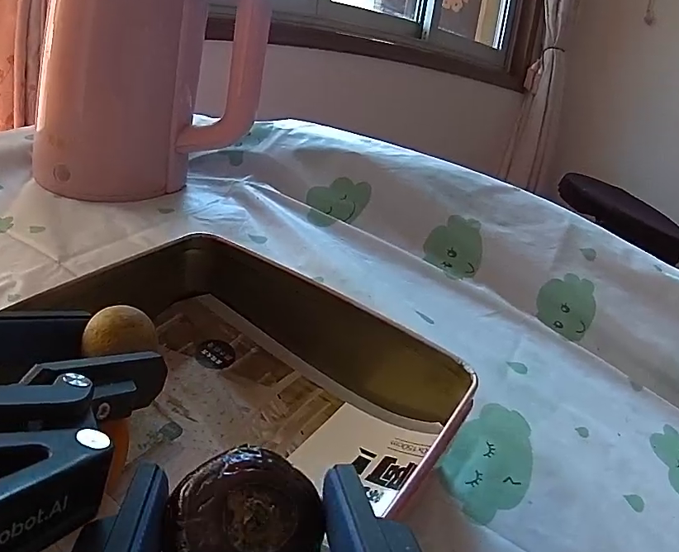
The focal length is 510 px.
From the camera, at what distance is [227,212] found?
0.372 meters

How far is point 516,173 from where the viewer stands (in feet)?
7.279

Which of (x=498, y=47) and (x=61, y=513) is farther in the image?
(x=498, y=47)

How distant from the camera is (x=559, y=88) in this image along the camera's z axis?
6.735 feet

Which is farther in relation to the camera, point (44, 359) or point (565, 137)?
point (565, 137)

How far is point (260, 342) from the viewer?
24.1cm

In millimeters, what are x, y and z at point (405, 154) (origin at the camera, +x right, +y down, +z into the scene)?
(57, -102, 417)

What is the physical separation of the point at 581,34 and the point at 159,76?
2.397m

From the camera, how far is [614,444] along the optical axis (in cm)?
24.0

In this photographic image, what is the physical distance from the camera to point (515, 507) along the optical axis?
0.187 meters

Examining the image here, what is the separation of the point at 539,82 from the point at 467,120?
1.562ft

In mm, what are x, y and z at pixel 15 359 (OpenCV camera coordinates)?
(-98, 24, 130)

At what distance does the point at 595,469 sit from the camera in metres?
0.218

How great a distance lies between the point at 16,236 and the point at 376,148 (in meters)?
0.289

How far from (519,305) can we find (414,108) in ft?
4.924

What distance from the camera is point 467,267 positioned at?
14.21 inches

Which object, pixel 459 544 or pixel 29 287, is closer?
pixel 459 544
